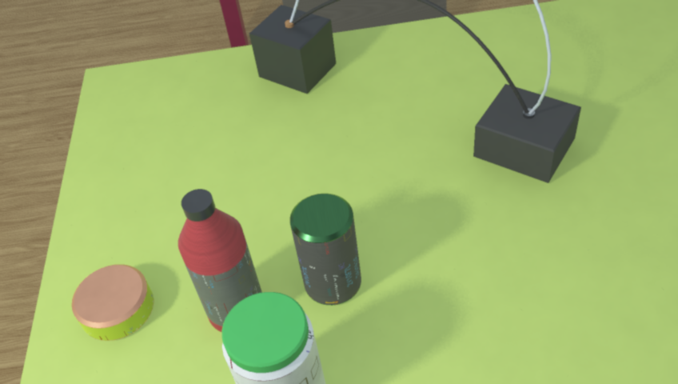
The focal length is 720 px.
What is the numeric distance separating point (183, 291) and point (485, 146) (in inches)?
16.23

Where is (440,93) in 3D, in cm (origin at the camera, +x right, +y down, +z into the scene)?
(14.5, -14.1, 103.0)

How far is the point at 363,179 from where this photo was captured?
931 millimetres

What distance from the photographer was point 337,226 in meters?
0.725

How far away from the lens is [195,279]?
0.729m

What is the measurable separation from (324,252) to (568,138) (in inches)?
14.51

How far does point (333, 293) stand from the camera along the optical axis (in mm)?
785

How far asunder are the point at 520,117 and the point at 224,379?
0.473 m

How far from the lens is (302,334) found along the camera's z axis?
0.627 metres

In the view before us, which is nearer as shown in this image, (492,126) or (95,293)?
(95,293)

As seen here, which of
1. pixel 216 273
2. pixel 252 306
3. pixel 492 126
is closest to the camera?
pixel 252 306

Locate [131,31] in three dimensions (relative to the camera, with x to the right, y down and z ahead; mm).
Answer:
(-794, -613, 2757)

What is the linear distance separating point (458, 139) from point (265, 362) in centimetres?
46.9

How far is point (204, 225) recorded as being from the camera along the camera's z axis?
0.685m

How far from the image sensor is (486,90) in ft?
3.358

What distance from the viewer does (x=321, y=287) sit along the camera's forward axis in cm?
77.9

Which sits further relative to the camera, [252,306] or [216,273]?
[216,273]

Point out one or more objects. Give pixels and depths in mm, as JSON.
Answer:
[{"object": "can", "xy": [326, 248], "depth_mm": 726}, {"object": "bottle", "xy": [216, 256], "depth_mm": 697}, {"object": "jar", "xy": [271, 342], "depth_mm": 624}]
